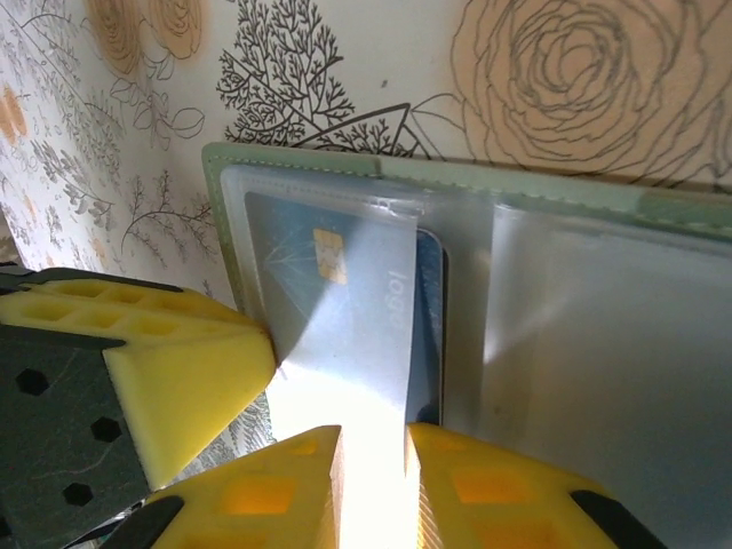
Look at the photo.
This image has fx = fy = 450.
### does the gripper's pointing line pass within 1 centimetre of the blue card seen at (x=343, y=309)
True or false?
false

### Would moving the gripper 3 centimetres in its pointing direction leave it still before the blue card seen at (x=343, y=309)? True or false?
false

